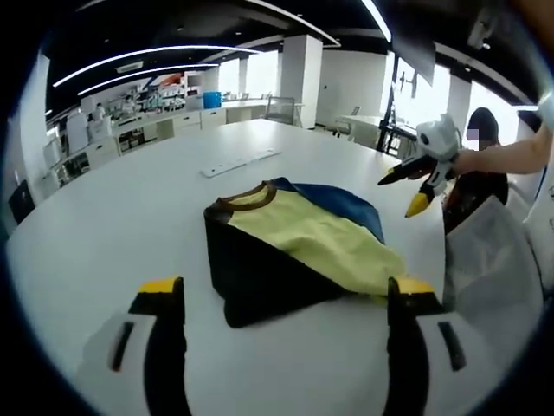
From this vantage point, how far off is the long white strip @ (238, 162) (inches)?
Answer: ~21.2 inches.
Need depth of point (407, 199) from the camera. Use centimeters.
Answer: ~43.8 centimeters.
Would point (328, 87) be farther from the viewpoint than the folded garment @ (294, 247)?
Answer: Yes.
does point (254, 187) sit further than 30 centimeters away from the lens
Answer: Yes.
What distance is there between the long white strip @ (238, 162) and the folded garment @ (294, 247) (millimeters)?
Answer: ~382 millimeters.
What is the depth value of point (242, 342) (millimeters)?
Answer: ~155 millimeters.
